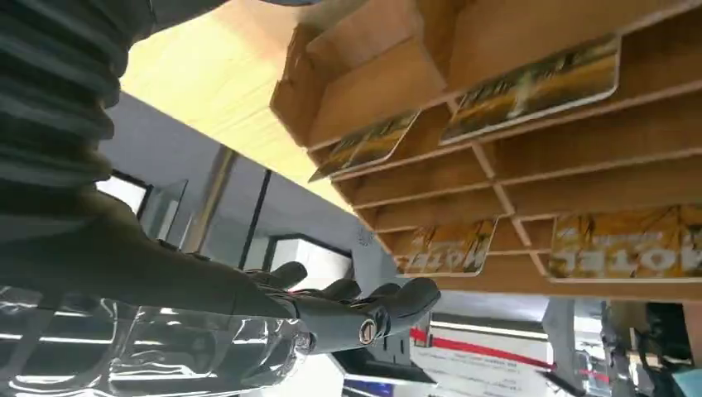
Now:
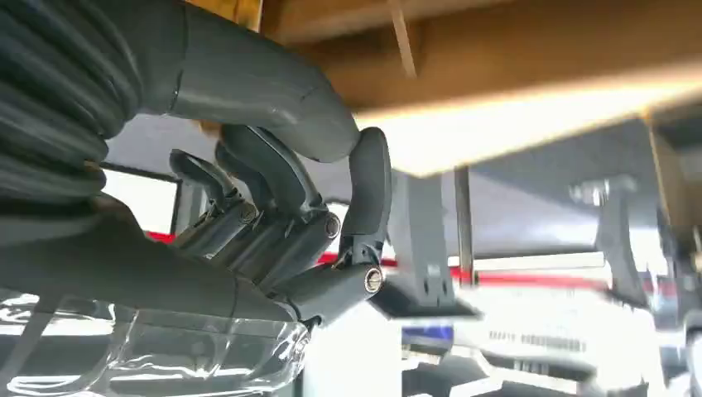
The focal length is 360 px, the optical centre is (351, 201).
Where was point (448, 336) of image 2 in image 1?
[388, 393]
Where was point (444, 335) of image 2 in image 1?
[385, 392]
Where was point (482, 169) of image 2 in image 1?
hidden
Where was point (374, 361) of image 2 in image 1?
out of view
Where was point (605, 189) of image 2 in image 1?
hidden
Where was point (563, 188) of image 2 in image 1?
hidden
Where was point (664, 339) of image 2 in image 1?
out of view
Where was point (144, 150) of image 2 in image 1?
[123, 150]
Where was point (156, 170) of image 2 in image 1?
[129, 172]
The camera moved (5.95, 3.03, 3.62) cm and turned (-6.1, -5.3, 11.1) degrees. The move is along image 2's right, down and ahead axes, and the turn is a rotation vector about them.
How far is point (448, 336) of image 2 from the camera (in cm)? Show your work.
Same point in image 1: (388, 393)
Lens distortion: small
Corrected for the turn = (388, 393) rotated by (6.1, 5.3, -11.1) degrees = (451, 336)
Parallax in x = 451 - 448 = 3 px, too small to triangulate
Estimated depth ≈ 812.7 cm
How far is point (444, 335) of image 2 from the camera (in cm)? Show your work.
Same point in image 1: (385, 392)
Lens distortion: small
Corrected for the turn = (385, 392) rotated by (6.1, 5.3, -11.1) degrees = (448, 336)
Parallax in x = 448 - 444 = 4 px, too small to triangulate
Estimated depth ≈ 817.6 cm
